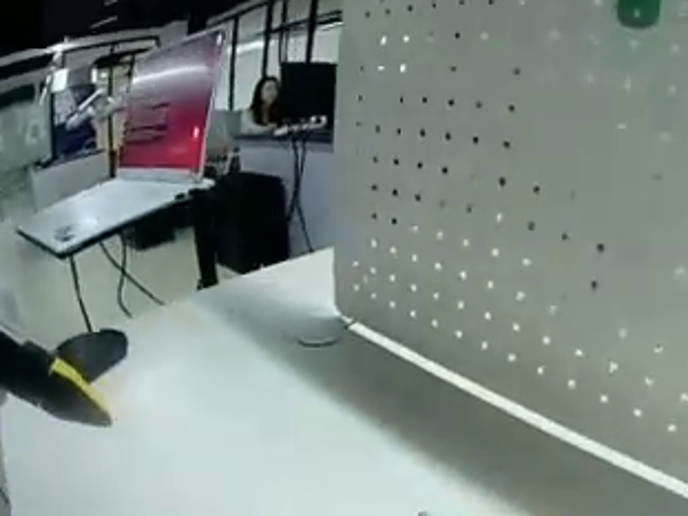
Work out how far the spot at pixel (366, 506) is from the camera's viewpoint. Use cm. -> about 26.6 cm
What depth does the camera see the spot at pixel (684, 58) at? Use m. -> about 0.188 m
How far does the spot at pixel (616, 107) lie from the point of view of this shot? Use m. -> about 0.227 m
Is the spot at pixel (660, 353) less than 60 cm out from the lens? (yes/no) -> yes
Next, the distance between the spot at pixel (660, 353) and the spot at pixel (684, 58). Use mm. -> about 180 mm
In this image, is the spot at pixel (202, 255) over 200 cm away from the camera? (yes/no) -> no
